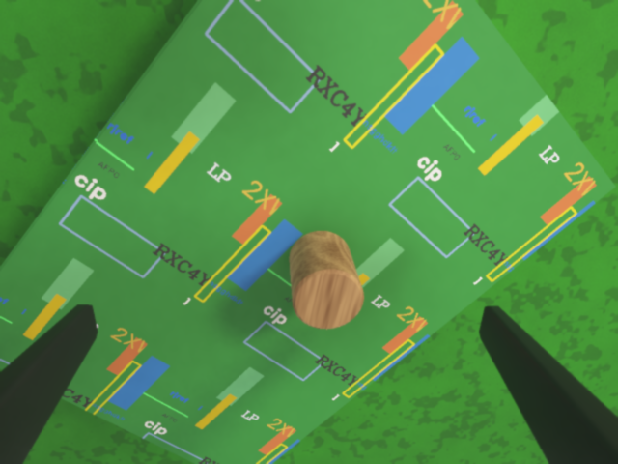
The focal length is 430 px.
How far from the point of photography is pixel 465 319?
0.742ft

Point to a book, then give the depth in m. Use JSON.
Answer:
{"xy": [270, 169], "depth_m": 0.146}

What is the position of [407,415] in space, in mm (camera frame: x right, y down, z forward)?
(59, 108, 255)

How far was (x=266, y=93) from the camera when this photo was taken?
0.443 feet

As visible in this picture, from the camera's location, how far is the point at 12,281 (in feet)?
0.516

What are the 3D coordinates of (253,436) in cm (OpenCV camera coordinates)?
(-2.6, 9.6, 20.3)

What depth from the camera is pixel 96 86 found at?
16.3 centimetres

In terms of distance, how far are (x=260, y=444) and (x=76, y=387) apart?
8.6cm

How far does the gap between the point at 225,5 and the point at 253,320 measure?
11.2cm

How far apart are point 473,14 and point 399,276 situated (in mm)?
93

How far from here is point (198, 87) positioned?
133 millimetres

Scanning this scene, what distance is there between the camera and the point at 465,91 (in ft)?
0.458

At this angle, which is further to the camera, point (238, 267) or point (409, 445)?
point (409, 445)

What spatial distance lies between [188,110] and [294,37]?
1.56 inches

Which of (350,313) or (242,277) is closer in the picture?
(350,313)

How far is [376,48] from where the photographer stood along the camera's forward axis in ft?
0.433

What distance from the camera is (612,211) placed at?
20.4 cm

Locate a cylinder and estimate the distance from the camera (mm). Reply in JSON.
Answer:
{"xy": [324, 280], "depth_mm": 133}
